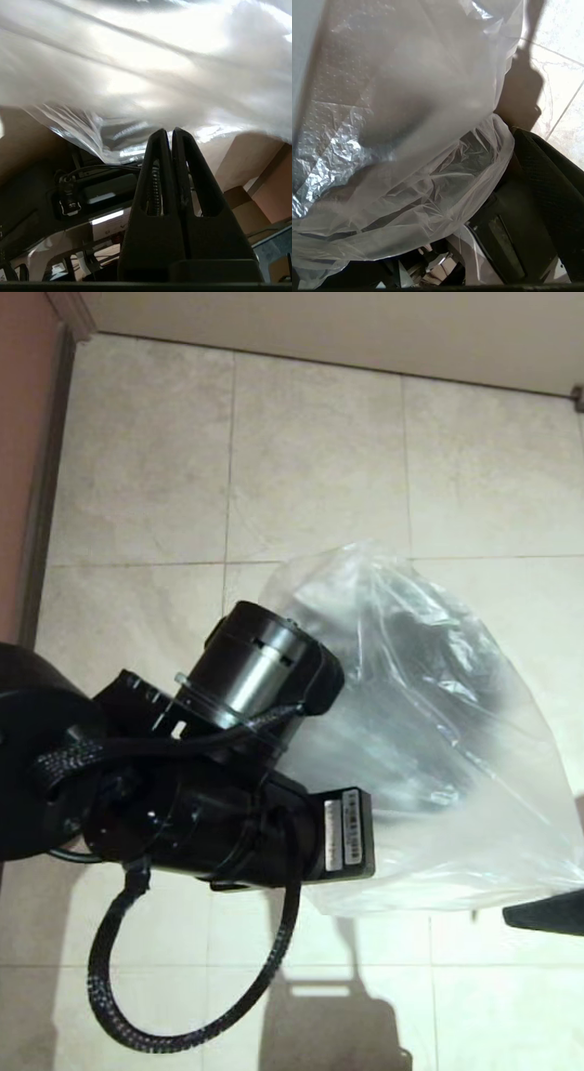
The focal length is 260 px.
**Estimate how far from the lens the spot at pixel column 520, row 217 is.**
I'd estimate 47.0 centimeters.

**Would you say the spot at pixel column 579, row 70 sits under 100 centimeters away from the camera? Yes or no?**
yes

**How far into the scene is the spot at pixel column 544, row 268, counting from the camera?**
The camera is 50.0 centimeters from the spot at pixel column 544, row 268.

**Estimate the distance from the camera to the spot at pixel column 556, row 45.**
Around 43.7 centimeters.

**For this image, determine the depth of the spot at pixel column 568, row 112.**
47.8 centimeters or so.

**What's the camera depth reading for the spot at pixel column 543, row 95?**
I'd estimate 49.4 centimeters.

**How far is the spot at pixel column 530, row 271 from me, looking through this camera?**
46.7 centimeters from the camera.

